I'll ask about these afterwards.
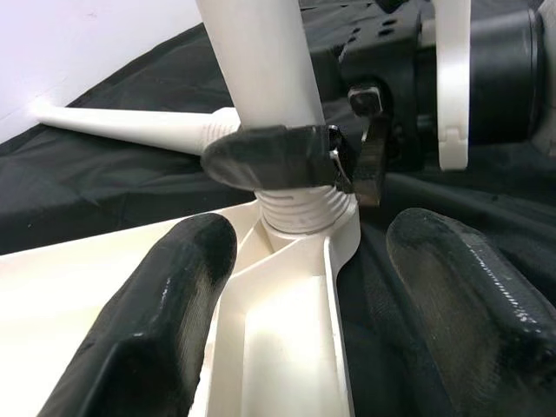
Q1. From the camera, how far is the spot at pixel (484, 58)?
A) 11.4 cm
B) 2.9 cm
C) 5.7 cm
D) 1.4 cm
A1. A

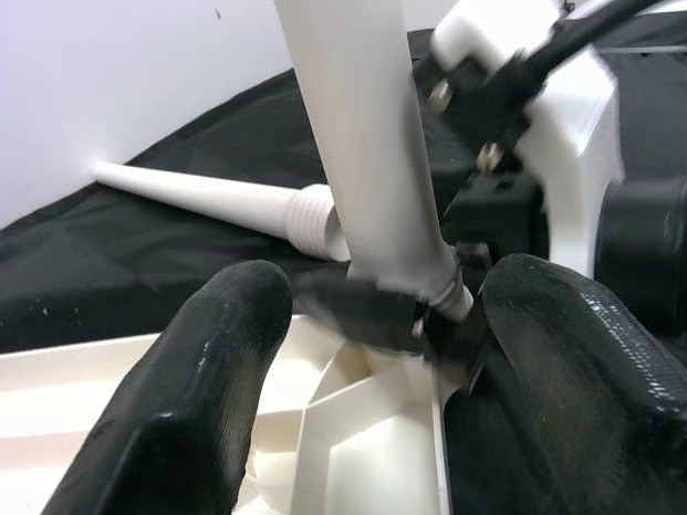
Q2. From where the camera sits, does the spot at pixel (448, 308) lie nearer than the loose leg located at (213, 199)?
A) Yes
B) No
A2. A

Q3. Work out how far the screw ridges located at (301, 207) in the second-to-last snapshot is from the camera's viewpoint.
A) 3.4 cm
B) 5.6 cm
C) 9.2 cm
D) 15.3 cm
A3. D

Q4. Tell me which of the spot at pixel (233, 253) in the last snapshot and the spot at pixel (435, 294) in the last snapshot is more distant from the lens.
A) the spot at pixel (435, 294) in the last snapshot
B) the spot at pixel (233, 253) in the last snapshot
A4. B

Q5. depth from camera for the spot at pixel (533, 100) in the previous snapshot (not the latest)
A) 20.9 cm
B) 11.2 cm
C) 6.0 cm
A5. B

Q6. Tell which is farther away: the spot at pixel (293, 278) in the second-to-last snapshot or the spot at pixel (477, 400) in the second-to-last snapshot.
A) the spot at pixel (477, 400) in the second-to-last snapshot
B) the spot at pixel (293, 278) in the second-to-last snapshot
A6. B

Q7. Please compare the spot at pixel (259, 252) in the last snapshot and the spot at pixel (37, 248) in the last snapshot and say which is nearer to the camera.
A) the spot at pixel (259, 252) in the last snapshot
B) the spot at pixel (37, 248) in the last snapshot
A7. A

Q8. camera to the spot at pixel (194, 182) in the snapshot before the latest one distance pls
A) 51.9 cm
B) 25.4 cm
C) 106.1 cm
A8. B

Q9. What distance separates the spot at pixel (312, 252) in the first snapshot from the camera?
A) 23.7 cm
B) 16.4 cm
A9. B

